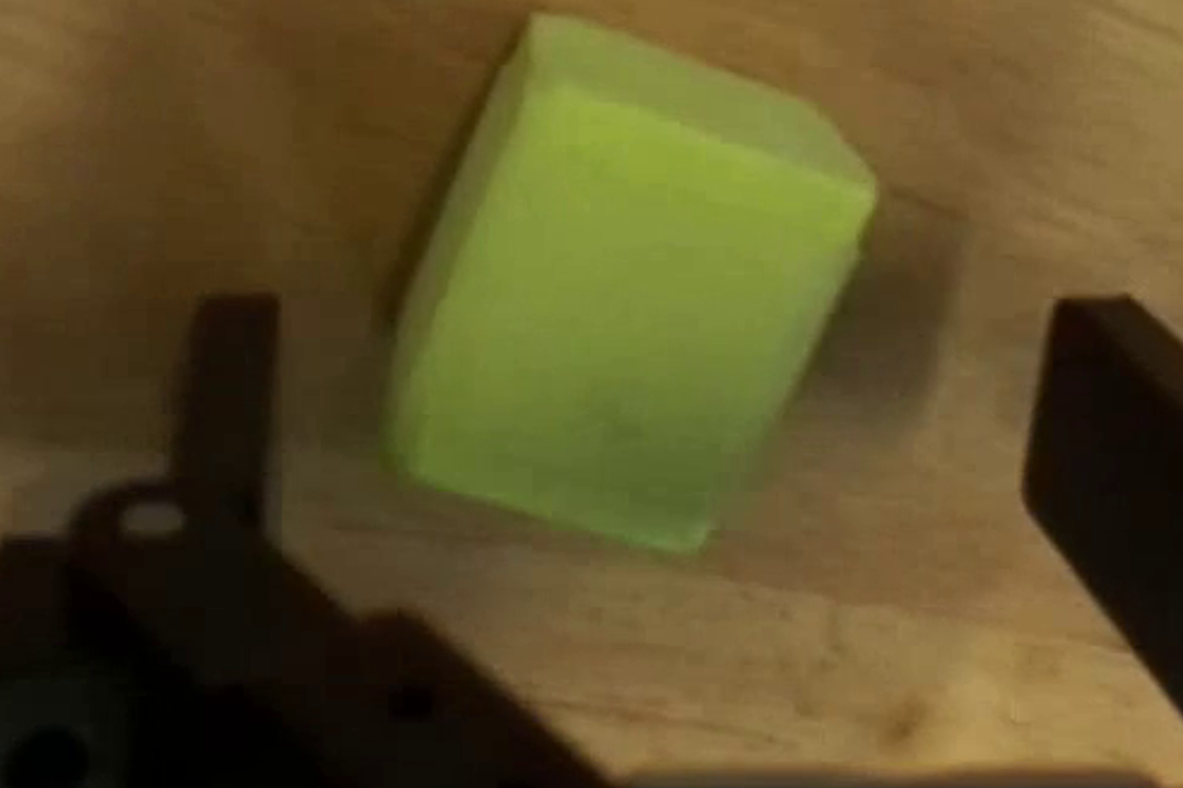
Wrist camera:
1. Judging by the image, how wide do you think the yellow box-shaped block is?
I'd estimate 3 cm.
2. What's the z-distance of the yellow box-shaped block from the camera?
It's roughly 15 cm from the lens.
